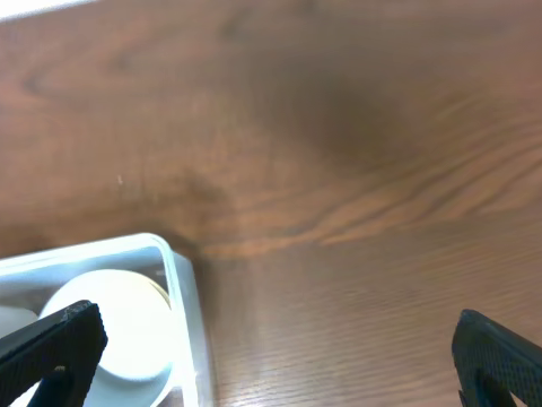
Give me the range from the camera to point (515, 149). Tell me briefly. Somewhere near 0.362 metres.
How far is point (369, 247) from where the picture was taken? Tell me briefly. Point (369, 247) sits about 0.354 metres away.
Camera-to-point (424, 353) range? Tell me briefly. It's roughly 0.329 metres from the lens.
Is it point (271, 28) or point (501, 280) that's farther from the camera? Tell me briefly. Point (271, 28).
I need to know: is point (488, 115) over 0.2 metres from the camera? Yep
